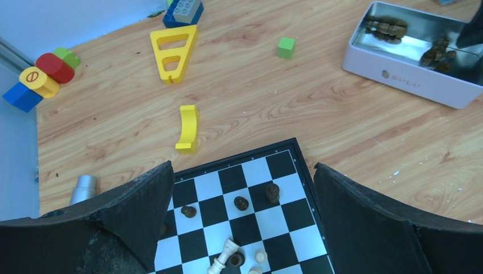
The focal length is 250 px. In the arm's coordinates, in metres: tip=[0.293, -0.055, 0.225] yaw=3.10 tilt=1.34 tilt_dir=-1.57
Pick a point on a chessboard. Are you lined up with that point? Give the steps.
Chessboard: at (277, 228)
Where the gripper would land if lowered vertically: (266, 215)
Offset right in the image ≈ 0.014 m
Offset up in the image ≈ -0.015 m
Image right, in the arm's axes = (cos(yaw), sin(yaw)) = (cos(3.10), sin(3.10)) = (-0.999, 0.042)
Image up, in the arm's axes = (-sin(yaw), cos(yaw)) = (-0.042, -0.999)
Move = offset right * image right + offset up * image up = 0.014 * (-0.999, 0.042) + (-0.015) * (-0.042, -0.999) = (-0.013, 0.016) m
Goal = tip + move = (0.293, -0.055) + (-0.013, 0.016) = (0.280, -0.039) m
Distance to move = sqrt((-0.013)^2 + 0.016^2) = 0.021 m
Lined up (within 0.02 m)? 0.021 >= 0.02, so no
